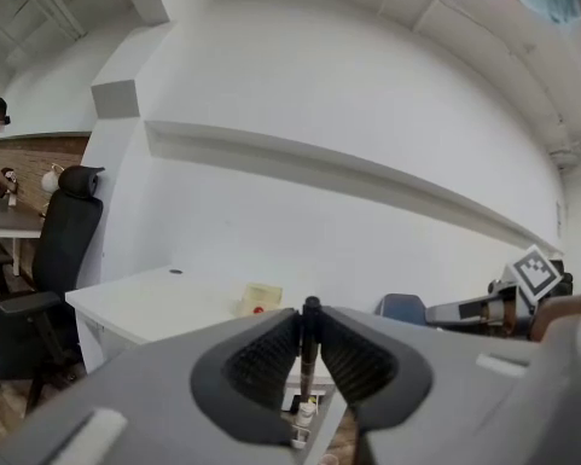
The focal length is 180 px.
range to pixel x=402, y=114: 77.1 cm
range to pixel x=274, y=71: 75.3 cm
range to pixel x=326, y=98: 75.4 cm
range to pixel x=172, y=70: 73.4 cm
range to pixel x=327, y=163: 92.9 cm
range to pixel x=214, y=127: 75.3 cm
